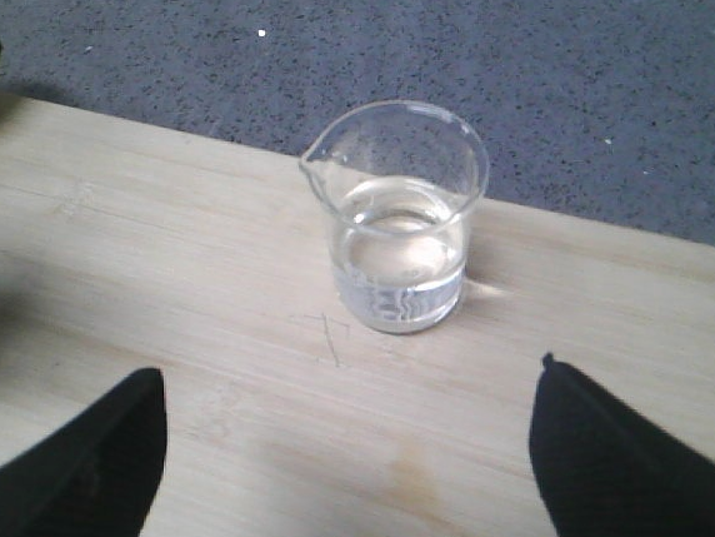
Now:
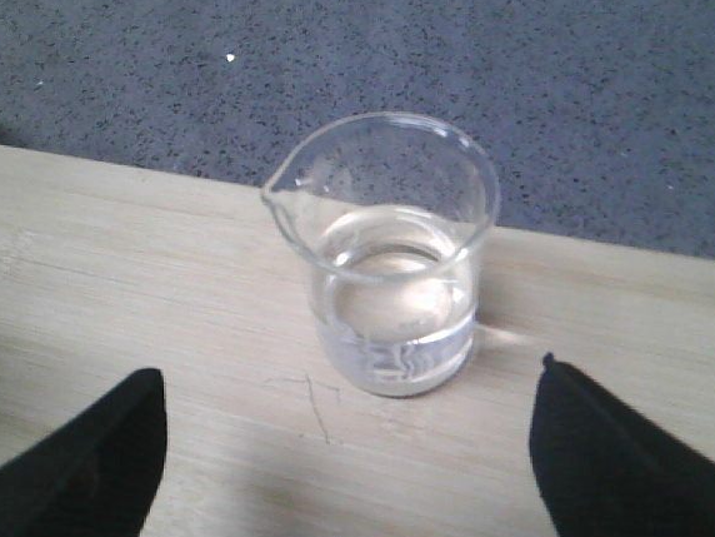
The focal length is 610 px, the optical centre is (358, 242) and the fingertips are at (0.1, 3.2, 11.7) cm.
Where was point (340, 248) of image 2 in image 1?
[358, 209]
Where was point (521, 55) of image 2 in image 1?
[526, 45]
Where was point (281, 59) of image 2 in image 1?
[308, 37]
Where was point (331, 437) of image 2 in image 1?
[341, 362]
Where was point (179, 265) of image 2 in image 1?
[218, 218]
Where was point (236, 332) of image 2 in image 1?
[266, 275]
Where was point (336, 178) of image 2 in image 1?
[355, 150]
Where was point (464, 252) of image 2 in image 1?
[456, 217]
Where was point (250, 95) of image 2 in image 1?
[279, 70]
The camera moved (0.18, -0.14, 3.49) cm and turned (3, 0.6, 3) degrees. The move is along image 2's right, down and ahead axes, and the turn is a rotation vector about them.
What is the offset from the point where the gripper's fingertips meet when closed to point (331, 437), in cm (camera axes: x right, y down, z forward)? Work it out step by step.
In image 1: (341, 362)
Lens distortion: small
Without the rotation = (341, 362) rotated by (-3, -0.6, -3) degrees = (342, 396)
Shift in y = 396 - 437 = -41 px
Pixels from centre = 396 - 242 = 154 px
Depth = (focal length × move down - pixels from centre × move ahead) / shift = (610 × (-0.14) - 154 × 3.49) / (-41) = (-85.4 - 537.46) / (-41) = -622.86 / (-41) = 15.2 cm
Right of the camera = (x - centre x) × depth / focal length = (331 - 358) × 15.2 / 610 = -0.7 cm
Down from the camera = (y - centre y) × depth / focal length = (437 - 242) × 15.2 / 610 = 4.9 cm
From the fingertips = (right, down, depth) - fingertips = (-0.7, 4.9, 15.2) - (0.1, 3.2, 11.7) = (-0.8, 1.7, 3.5) cm
If I closed now, would that point be between the fingertips? no
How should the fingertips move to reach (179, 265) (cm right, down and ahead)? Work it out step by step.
In image 1: (218, 218)
Lens distortion: small
Without the rotation = (218, 218) rotated by (-3, -0.6, -3) degrees = (211, 257)
Shift in x = 211 - 179 = 32 px
Pixels from centre = 211 - 358 = -147 px
Depth = (focal length × move right - pixels from centre × move ahead) / shift = (610 × 0.18 - (-147) × 3.49) / 32 = (109.8 - (-513.03)) / 32 = 622.83 / 32 = 19.5 cm
Right of the camera = (x - centre x) × depth / focal length = (179 - 358) × 19.5 / 610 = -5.7 cm
Down from the camera = (y - centre y) × depth / focal length = (265 - 242) × 19.5 / 610 = 0.7 cm
From the fingertips = (right, down, depth) - fingertips = (-5.7, 0.7, 19.5) - (0.1, 3.2, 11.7) = (-5.8, -2.5, 7.8) cm
If I closed now, would that point be between the fingertips? no
